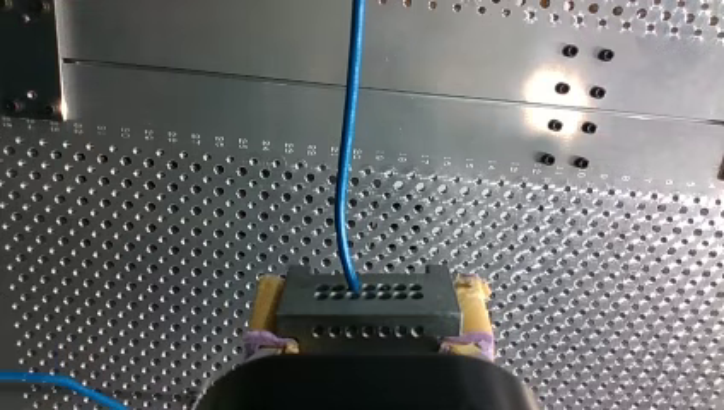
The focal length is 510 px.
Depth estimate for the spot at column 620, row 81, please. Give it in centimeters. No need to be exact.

43cm

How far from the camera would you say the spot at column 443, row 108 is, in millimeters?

433mm

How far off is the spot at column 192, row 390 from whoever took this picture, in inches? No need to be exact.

20in

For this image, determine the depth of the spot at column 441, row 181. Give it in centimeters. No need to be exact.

45cm

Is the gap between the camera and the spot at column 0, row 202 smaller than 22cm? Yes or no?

no

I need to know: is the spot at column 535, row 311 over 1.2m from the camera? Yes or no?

no

